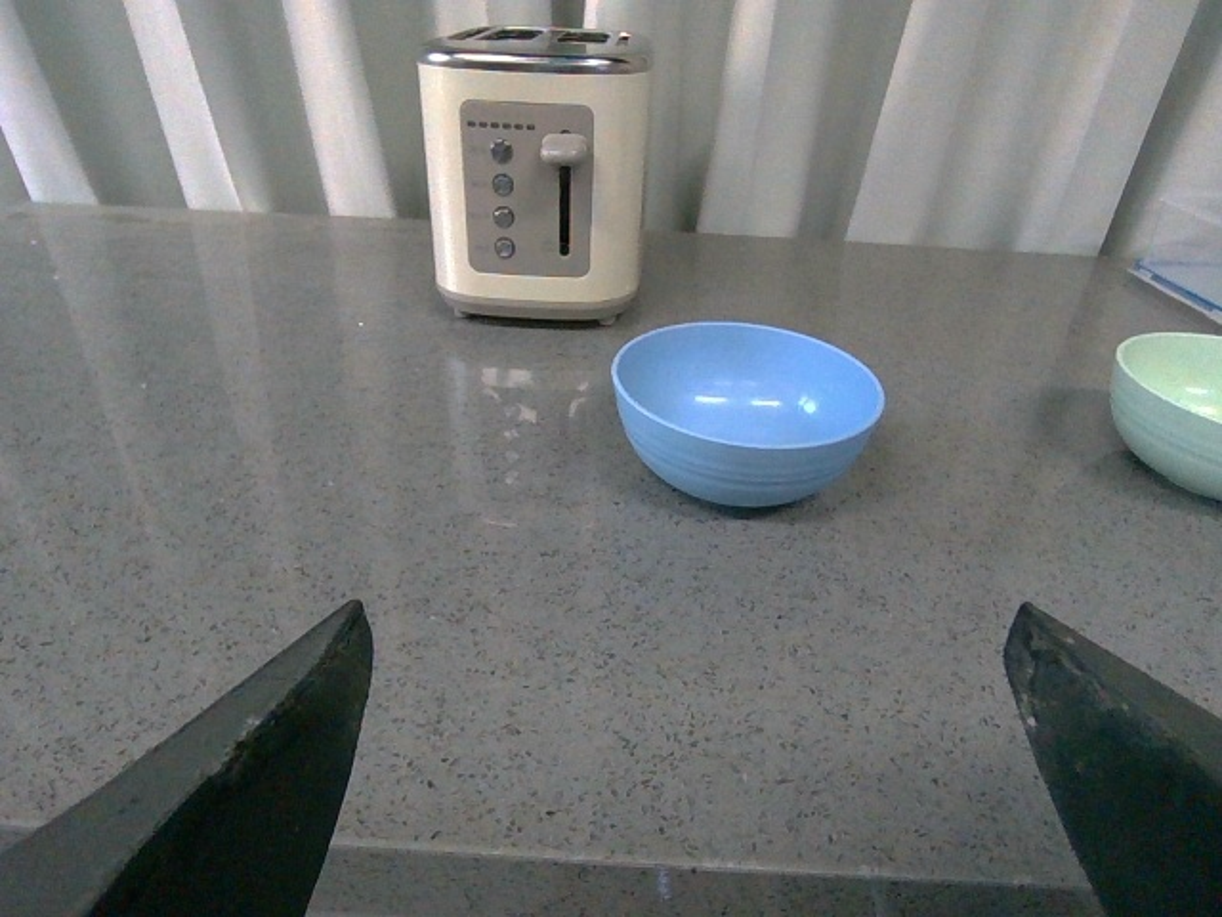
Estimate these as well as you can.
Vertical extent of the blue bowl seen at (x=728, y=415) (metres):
0.056
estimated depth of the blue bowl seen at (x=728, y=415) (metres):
0.444
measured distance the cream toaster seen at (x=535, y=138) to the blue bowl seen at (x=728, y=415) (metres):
0.214
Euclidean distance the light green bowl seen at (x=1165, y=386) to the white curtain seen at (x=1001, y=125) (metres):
0.398
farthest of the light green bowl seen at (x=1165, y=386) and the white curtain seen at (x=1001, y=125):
white curtain
